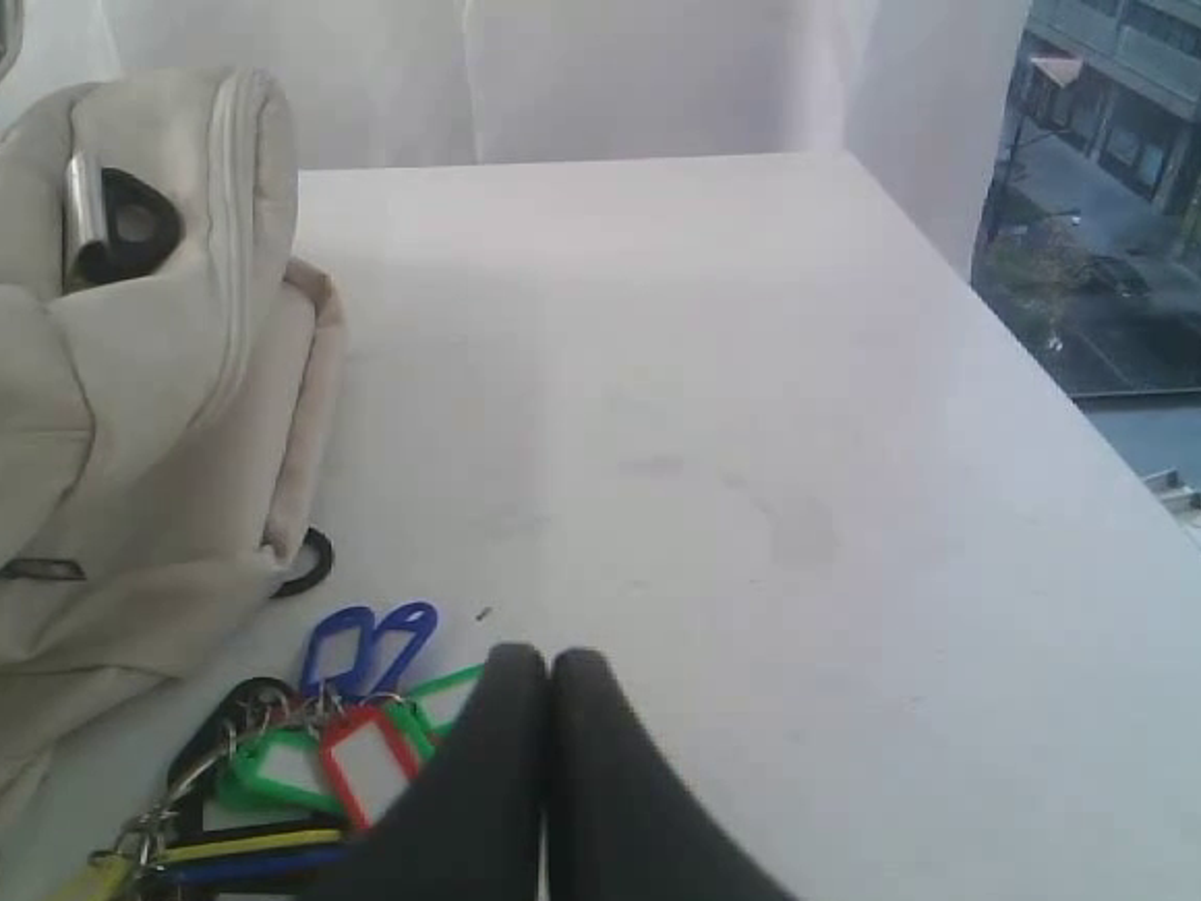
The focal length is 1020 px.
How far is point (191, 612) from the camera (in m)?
0.324
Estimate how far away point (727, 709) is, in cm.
32.3
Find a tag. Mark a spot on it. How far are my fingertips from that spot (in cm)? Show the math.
Where the fingertips would meet: pixel (544, 723), depth ≈ 12.0 cm
Tag: pixel (369, 761), depth ≈ 28.9 cm
Forward = object depth − fingertip depth = 28.9 − 12.0 = 16.9 cm
Right of the fingertips ≈ -5.0 cm
Down from the fingertips ≈ 5.5 cm
Total distance = √(forward² + right² + down²) = √(16.9² + (-5.0)² + 5.5²) = 18.5 cm
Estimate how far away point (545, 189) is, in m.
0.691
